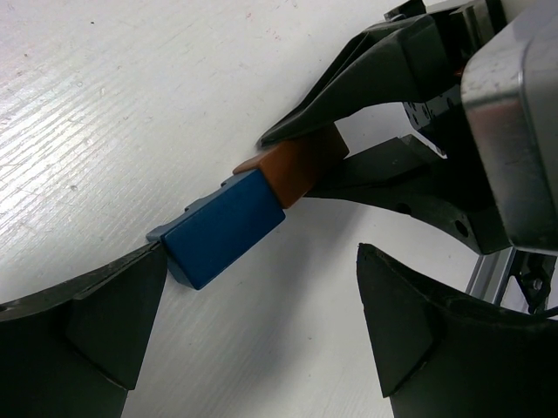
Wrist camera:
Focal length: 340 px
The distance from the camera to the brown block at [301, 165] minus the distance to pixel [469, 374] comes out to twelve centimetres.
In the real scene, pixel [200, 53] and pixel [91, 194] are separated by ten centimetres, point to point.
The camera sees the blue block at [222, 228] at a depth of sixteen centimetres.
